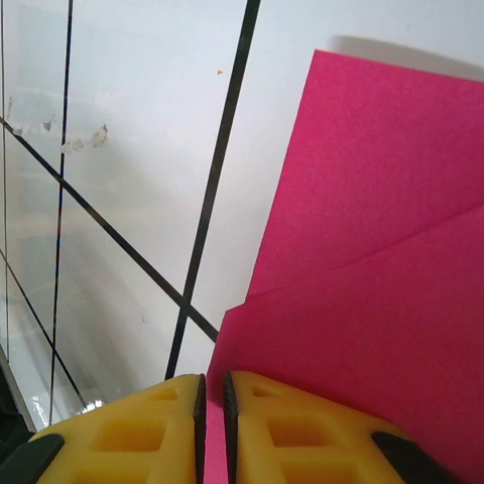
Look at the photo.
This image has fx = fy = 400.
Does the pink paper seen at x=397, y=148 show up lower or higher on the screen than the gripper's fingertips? higher
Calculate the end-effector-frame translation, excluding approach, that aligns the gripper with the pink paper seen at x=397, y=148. right: 0.026 m and up: 0.059 m
